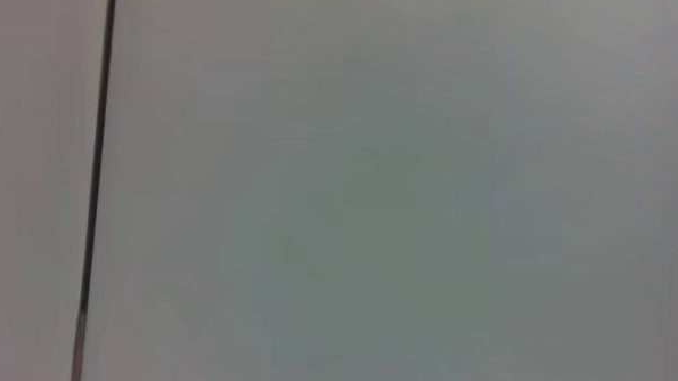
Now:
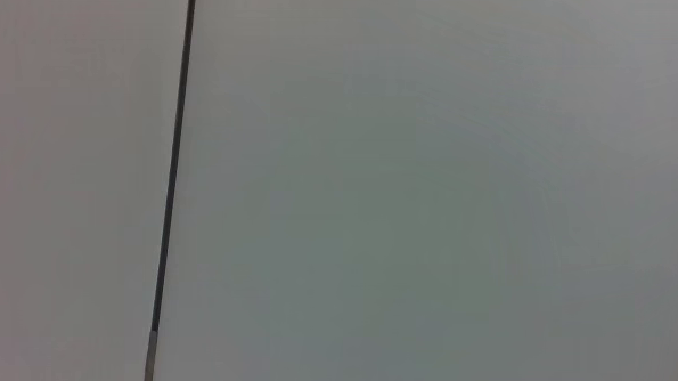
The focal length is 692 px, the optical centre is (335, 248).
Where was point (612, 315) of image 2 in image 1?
[582, 298]
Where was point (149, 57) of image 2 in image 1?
[58, 13]
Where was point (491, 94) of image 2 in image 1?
[450, 57]
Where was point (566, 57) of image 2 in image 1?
[530, 17]
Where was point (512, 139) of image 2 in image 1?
[473, 108]
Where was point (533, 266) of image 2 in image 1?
[498, 247]
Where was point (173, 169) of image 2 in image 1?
[90, 143]
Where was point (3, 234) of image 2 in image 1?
out of view
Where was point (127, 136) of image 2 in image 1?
[33, 105]
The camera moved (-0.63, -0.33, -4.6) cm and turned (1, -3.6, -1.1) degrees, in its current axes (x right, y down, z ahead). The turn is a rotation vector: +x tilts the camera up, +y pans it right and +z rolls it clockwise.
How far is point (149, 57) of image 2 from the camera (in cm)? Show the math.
Match in image 1: (58, 13)
Lens distortion: small
Corrected for the turn = (58, 13) rotated by (-1, 3.6, 1.1) degrees = (113, 27)
Disparity in x = 113 - 149 = -36 px
Pixels from centre = 113 - 335 = -222 px
Depth = (focal length * move right - pixels from centre * move ahead) / disparity = (692 * (-0.63) - (-222) * (-4.6)) / (-36) = (-435.96 - 1021.2) / (-36) = -1457.16 / (-36) = 40.5 cm
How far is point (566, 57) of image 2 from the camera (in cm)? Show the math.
Match in image 1: (530, 17)
Lens distortion: small
Corrected for the turn = (530, 17) rotated by (-1, 3.6, 1.1) degrees = (581, 30)
Disparity in y = 30 - 57 = -27 px
Pixels from centre = 30 - 248 = -218 px
Depth = (focal length * move down - pixels from centre * move ahead) / disparity = (692 * (-0.33) - (-218) * (-4.6)) / (-27) = (-228.36 - 1002.8) / (-27) = -1231.16 / (-27) = 45.6 cm
